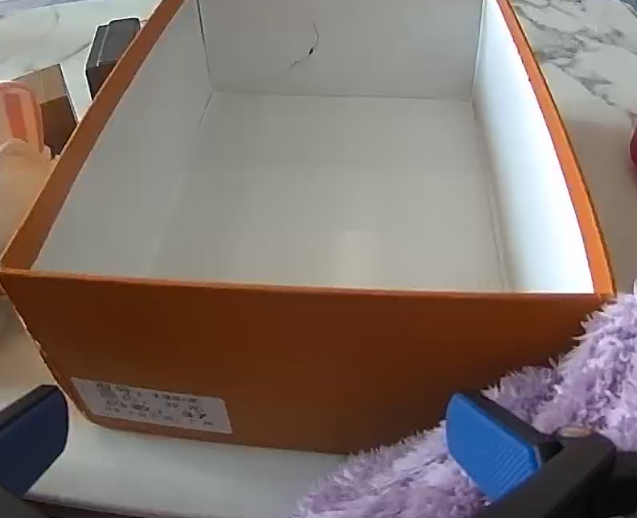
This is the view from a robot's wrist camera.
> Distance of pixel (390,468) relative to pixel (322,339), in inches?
1.9 in
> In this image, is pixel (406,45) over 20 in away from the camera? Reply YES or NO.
NO
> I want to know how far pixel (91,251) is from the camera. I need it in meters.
0.262 m
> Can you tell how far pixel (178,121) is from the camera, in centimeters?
39.3 cm
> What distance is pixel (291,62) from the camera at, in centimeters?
44.2 cm
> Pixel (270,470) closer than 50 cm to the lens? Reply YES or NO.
YES
